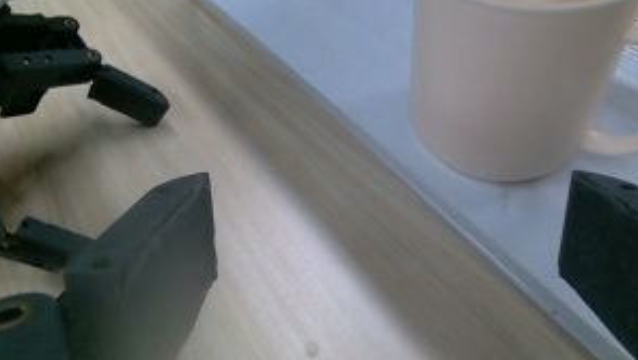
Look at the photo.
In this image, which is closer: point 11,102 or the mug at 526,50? the mug at 526,50
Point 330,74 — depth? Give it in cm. 27 centimetres
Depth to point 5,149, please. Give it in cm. 29 centimetres
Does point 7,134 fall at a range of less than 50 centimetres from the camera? yes
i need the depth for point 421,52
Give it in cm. 19 centimetres
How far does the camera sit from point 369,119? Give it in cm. 24 centimetres
